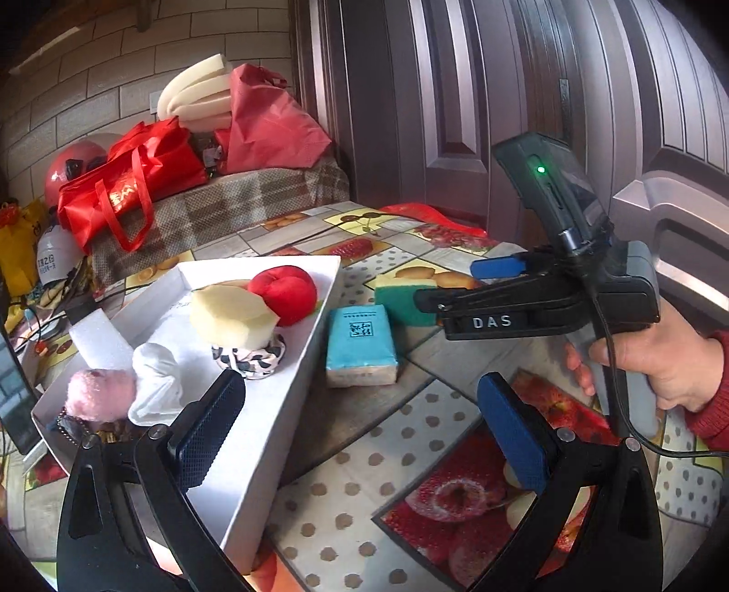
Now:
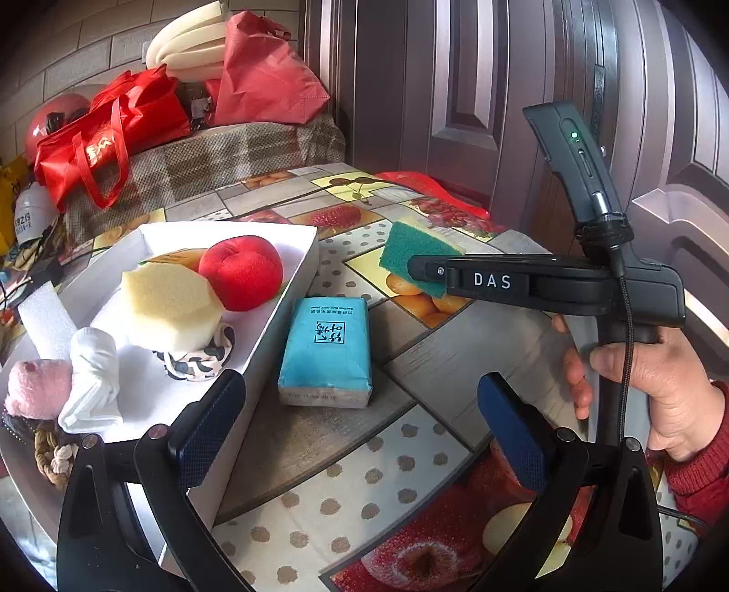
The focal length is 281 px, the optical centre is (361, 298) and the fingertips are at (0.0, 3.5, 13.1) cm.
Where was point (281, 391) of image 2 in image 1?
[329, 374]
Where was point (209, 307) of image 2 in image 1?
[270, 315]
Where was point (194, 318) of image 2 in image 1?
[260, 321]
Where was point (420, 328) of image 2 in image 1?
[433, 326]
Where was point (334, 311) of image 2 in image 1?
[362, 314]
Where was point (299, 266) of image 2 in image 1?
[331, 286]
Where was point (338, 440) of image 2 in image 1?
[377, 409]
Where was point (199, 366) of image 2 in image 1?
[260, 363]
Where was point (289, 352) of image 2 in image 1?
[331, 346]
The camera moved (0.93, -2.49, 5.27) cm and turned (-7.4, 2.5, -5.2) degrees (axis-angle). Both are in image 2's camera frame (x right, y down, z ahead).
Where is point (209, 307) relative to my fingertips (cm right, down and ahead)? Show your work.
Same point in image 1: (270, 315)
Lens distortion: too large to triangulate
Depth by eye ≈ 14.2 cm
Right of the camera ≈ -8.5 cm
Down from the camera ≈ 0.5 cm
From the fingertips = (right, down, depth) - fingertips = (-8.5, 0.5, 14.2) - (0.0, 3.5, 13.1) = (-8.5, -3.0, 1.1) cm
If I closed now, would that point be between the fingertips? no
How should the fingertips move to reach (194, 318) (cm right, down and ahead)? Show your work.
Same point in image 1: (260, 321)
Lens distortion: too large to triangulate
Depth by eye ≈ 12.9 cm
Right of the camera ≈ -8.8 cm
Down from the camera ≈ 1.1 cm
From the fingertips = (right, down, depth) - fingertips = (-8.8, 1.1, 12.9) - (0.0, 3.5, 13.1) = (-8.8, -2.4, -0.2) cm
If I closed now, would that point be between the fingertips? no
